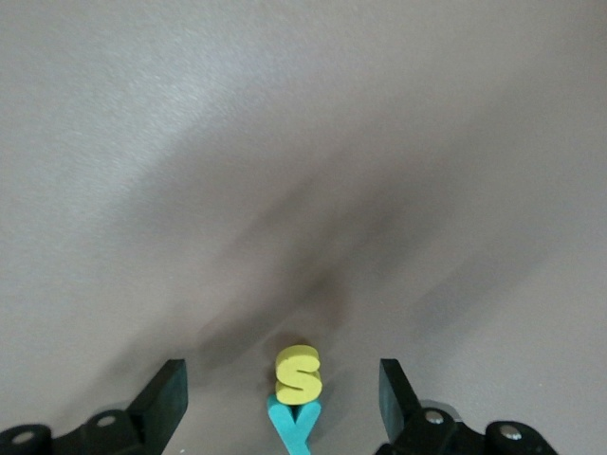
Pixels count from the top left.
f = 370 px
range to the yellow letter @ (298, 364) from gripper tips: 1.3 centimeters.
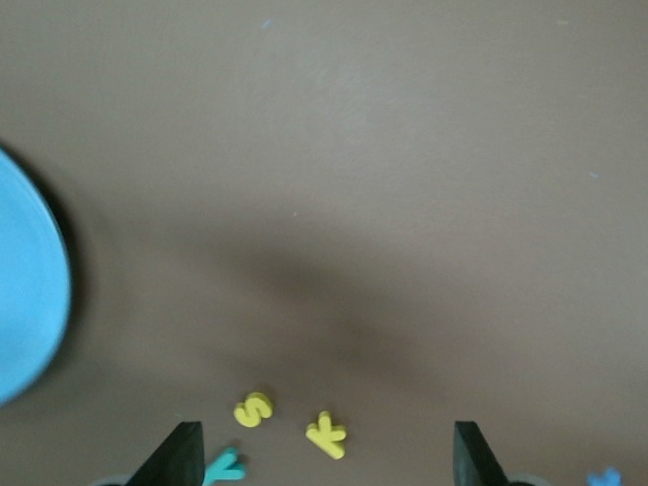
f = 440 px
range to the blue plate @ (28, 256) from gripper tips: 24.5 centimeters.
